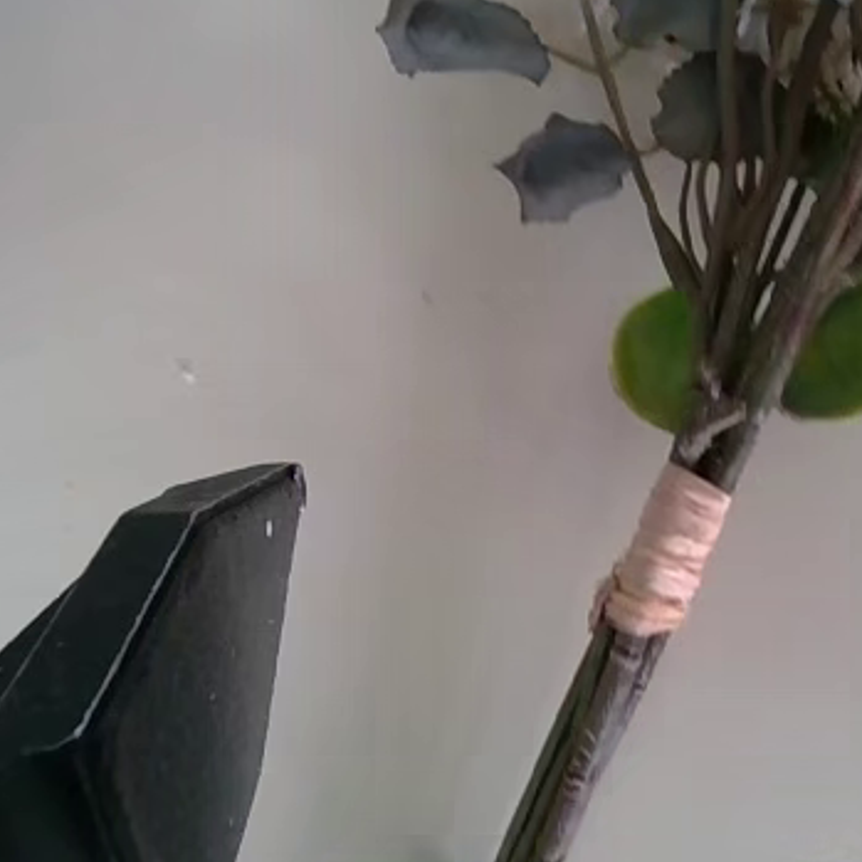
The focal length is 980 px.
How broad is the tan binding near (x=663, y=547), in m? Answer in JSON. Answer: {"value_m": 0.012}
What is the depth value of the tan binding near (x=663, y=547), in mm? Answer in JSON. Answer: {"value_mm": 147}
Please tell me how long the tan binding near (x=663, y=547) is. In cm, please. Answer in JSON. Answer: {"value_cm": 2.6}
